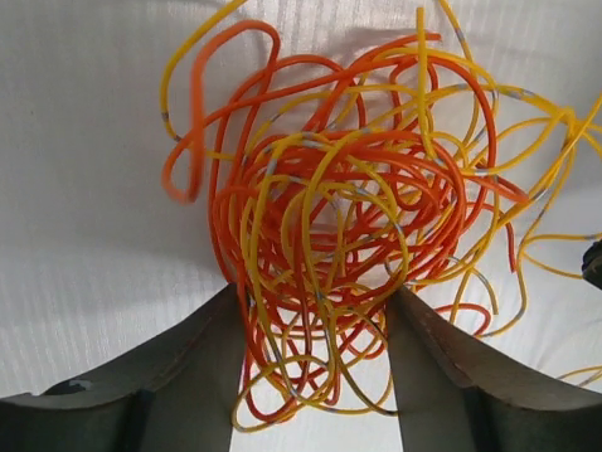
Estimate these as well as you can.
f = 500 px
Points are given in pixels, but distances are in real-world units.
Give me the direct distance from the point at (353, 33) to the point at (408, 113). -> 29 millimetres
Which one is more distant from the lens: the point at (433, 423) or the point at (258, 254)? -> The point at (258, 254)
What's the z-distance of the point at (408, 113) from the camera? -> 146 millimetres
